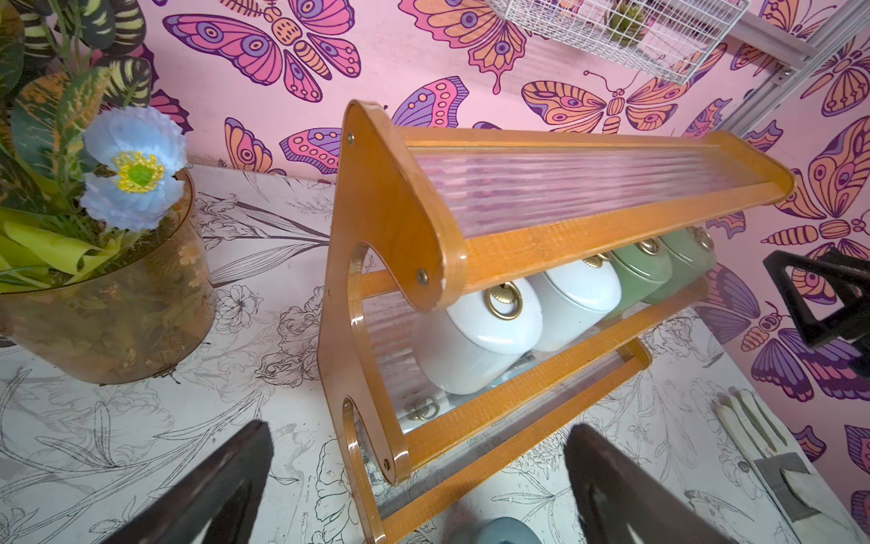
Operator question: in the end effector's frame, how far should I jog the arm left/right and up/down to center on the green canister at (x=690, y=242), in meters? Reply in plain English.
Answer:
Go 0.285 meters right and 0.036 meters down.
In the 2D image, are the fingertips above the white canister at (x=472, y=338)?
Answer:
No.
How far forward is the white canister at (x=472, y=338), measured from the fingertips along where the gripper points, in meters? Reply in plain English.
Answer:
Roughly 0.081 meters.
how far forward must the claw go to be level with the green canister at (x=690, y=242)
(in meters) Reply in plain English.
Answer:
0.235 meters ahead.
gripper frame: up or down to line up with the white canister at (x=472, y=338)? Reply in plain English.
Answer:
Shift down.
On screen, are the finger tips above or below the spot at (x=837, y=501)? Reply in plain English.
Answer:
In the image, the finger tips are above the spot at (x=837, y=501).
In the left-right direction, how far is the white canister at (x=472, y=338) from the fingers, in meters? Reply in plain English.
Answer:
Maybe 0.031 meters right.
